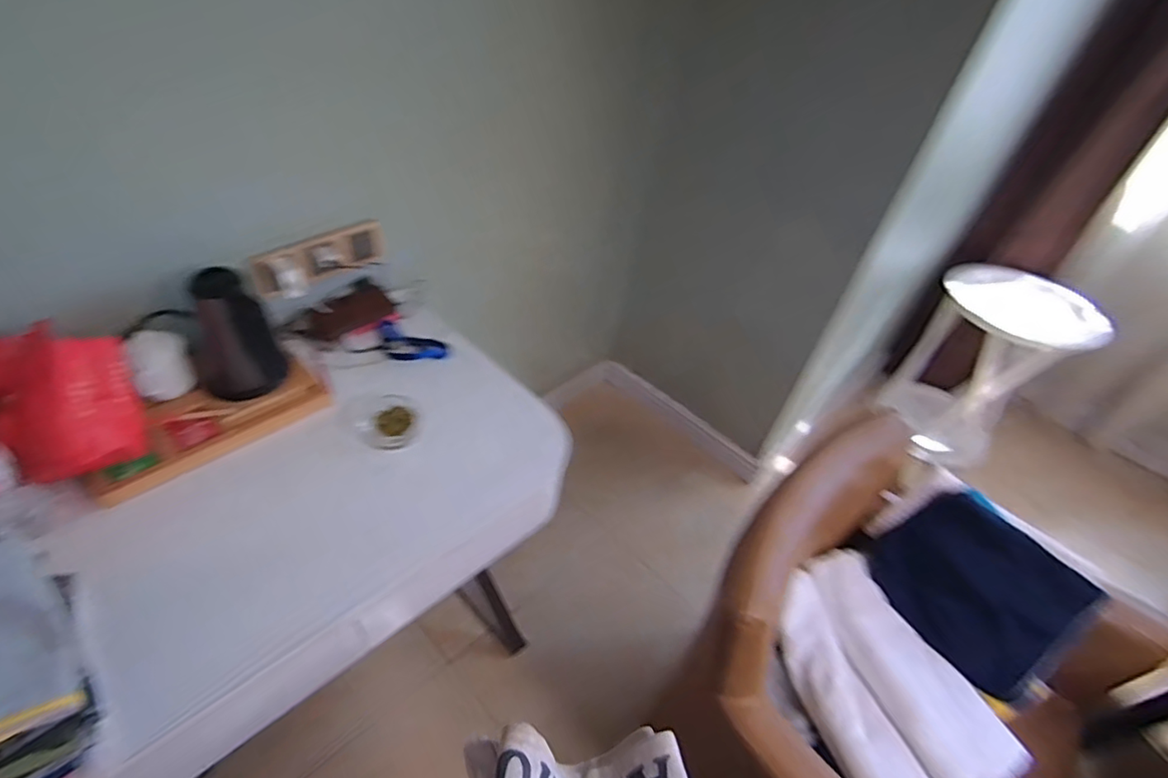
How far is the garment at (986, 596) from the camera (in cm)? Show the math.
Endpoints: (879, 531), (1054, 668)
Physical size ≈ 35.7 cm
Apparent size = sqrt((1054 - 879)^2 + (668 - 531)^2) = 222 px
Focal length ≈ 570 px
Distance = focal length * physical size / apparent size = 570 * 35.7 / 222 = 91.7 cm
